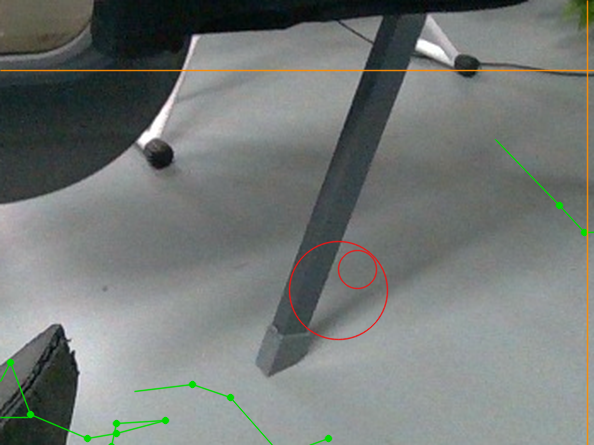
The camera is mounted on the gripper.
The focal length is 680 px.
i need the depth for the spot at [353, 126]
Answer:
Its depth is about 26.1 inches.
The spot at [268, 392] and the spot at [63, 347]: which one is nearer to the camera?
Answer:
The spot at [63, 347], it seems.
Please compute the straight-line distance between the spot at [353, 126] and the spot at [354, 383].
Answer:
My estimate is 12.4 inches.
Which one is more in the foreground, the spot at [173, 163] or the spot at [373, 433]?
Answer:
Closer: the spot at [373, 433]
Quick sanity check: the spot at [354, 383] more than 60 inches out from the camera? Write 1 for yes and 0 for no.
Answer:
0
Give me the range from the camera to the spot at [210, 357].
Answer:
About 33.0 inches.
